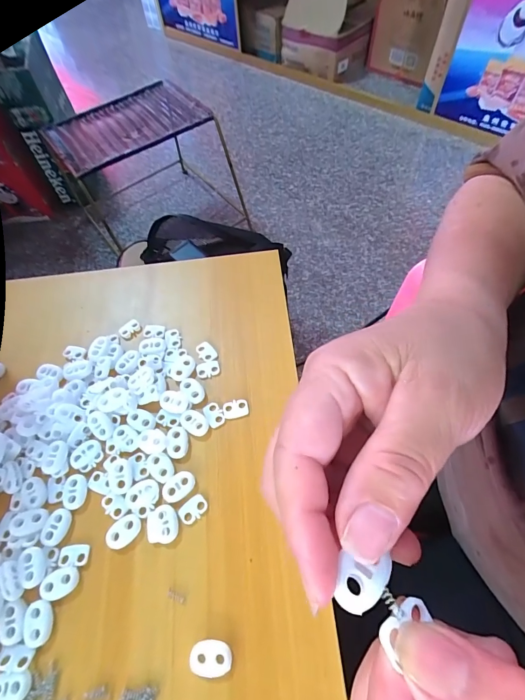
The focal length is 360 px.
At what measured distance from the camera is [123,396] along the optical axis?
26.7 centimetres

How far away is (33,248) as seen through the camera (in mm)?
1235

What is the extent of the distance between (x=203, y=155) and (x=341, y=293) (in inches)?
33.91

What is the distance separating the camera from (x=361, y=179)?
4.037ft

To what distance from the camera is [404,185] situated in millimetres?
1187

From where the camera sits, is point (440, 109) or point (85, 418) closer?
point (85, 418)

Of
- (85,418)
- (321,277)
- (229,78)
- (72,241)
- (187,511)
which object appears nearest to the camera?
(187,511)

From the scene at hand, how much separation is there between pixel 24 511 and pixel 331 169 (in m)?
1.33

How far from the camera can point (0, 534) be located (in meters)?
0.23

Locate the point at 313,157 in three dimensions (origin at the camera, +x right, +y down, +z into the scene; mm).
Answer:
(186, -708, 1316)

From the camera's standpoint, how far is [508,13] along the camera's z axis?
1030 mm

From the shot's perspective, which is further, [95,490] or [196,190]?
[196,190]

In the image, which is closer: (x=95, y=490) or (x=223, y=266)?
(x=95, y=490)

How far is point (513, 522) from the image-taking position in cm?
21.5

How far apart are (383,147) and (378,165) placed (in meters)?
0.11

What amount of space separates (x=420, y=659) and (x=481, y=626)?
289 mm

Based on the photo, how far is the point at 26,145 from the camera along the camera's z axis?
3.602ft

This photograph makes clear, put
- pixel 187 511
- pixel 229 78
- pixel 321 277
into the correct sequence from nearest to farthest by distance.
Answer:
1. pixel 187 511
2. pixel 321 277
3. pixel 229 78

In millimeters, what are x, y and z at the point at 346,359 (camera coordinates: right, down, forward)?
(30, 3, 128)

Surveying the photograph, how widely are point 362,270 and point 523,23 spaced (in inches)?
33.61

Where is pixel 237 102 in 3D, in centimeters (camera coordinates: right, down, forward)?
(-11.0, -107.5, 155.7)

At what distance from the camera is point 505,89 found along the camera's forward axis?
3.746 ft

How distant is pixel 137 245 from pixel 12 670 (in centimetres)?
65.2
